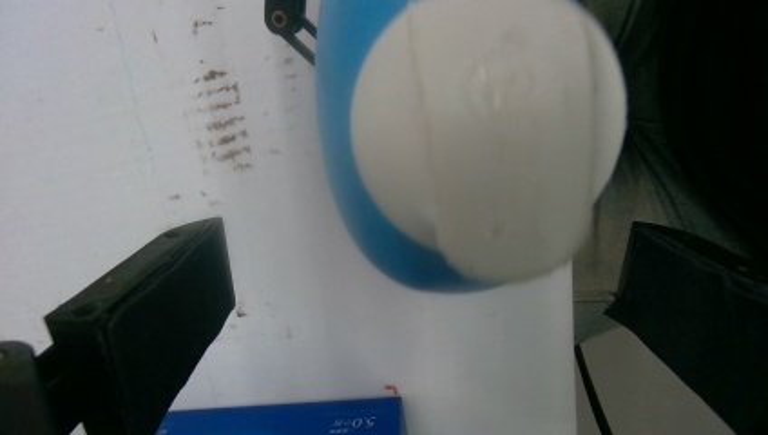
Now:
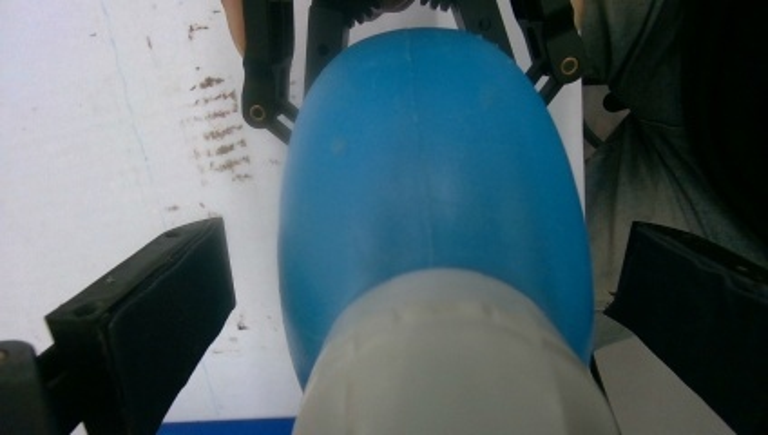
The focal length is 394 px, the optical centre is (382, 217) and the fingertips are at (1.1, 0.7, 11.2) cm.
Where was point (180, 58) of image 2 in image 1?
[184, 52]
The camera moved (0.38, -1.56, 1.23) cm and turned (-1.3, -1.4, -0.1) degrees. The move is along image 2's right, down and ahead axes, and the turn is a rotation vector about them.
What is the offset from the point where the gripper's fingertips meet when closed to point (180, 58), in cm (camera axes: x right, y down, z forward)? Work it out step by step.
In image 1: (184, 52)
Lens distortion: small
With the camera's turn undone = (184, 52) rotated by (1.3, 1.4, 0.1) degrees = (194, 43)
Parallax in y = 43 − 58 = -15 px
Pixels from centre = 43 − 217 = -174 px
Depth = (focal length × move down − pixels from centre × move ahead) / parallax = (394 × (-1.56) − (-174) × 1.23) / (-15) = (-614.64 − (-214.02)) / (-15) = -400.62 / (-15) = 26.7 cm
Right of the camera ≈ -13.9 cm
Down from the camera ≈ -10.8 cm
From the fingertips = (right, down, depth) − fingertips = (-13.9, -10.8, 26.7) − (1.1, 0.7, 11.2) = (-15.0, -11.5, 15.5) cm
Would the fingertips close on that exact spot? no
